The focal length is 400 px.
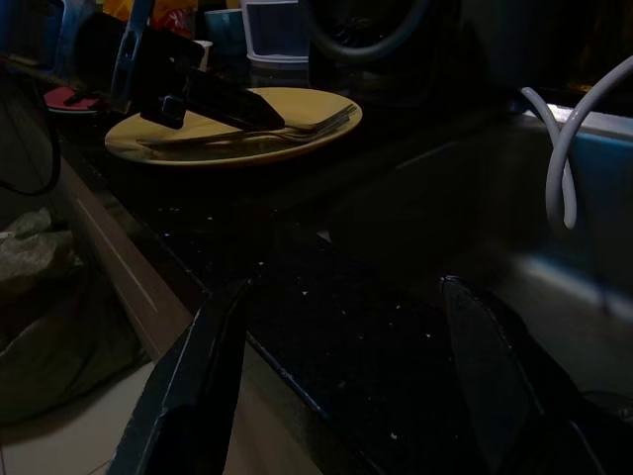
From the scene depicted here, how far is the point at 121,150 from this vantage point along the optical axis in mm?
294

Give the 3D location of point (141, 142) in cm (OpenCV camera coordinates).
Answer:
(-14.0, -6.9, 32.3)

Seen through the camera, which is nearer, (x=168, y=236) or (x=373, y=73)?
(x=168, y=236)

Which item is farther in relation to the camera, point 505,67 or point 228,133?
point 505,67

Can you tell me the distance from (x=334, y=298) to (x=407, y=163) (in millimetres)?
197

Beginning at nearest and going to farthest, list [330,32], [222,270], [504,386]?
[504,386], [222,270], [330,32]

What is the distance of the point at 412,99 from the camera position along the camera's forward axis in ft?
1.401

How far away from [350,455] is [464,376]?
47mm

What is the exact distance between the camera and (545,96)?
44.6cm

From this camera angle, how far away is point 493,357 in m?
0.081

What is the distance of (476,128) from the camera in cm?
41.3

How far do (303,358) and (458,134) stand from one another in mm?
328

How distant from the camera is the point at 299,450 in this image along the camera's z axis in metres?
0.162

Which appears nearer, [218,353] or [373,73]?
[218,353]

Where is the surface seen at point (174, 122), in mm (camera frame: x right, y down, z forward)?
(-103, -78, 293)

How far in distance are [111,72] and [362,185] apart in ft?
0.609

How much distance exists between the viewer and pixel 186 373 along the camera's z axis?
71 mm

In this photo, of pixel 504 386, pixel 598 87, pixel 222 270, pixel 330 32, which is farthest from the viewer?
pixel 330 32

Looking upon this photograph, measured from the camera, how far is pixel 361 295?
17.6 cm

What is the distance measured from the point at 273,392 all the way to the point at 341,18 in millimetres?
389

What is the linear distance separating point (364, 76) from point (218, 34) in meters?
0.516

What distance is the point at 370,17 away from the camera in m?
0.408

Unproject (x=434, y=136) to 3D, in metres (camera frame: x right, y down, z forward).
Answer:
(0.118, -0.092, 0.396)
